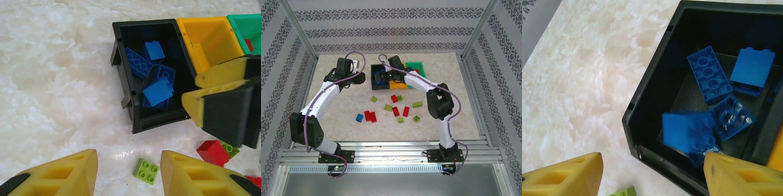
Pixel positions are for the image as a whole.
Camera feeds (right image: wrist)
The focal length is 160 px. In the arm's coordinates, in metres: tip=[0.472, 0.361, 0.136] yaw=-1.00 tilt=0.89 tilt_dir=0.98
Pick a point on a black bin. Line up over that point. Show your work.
Black bin: at (648, 94)
Going straight down, the gripper lands at: (691, 158)
Offset right in the image ≈ -0.027 m
Offset up in the image ≈ 0.063 m
Image right, in the arm's axes = (cos(yaw), sin(yaw)) = (cos(-1.00), sin(-1.00)) = (0.540, -0.841)
Image up, in the arm's axes = (-sin(yaw), cos(yaw)) = (0.841, 0.540)
Move = offset right × image right + offset up × image up = -0.027 × (0.540, -0.841) + 0.063 × (0.841, 0.540) = (0.038, 0.057) m
Target = tip + move = (0.472, 0.361) + (0.038, 0.057) = (0.510, 0.418) m
Length of the move = √(0.038² + 0.057²) = 0.069 m
Lined up already (within 0.02 m)? 0.069 ≥ 0.02, so no
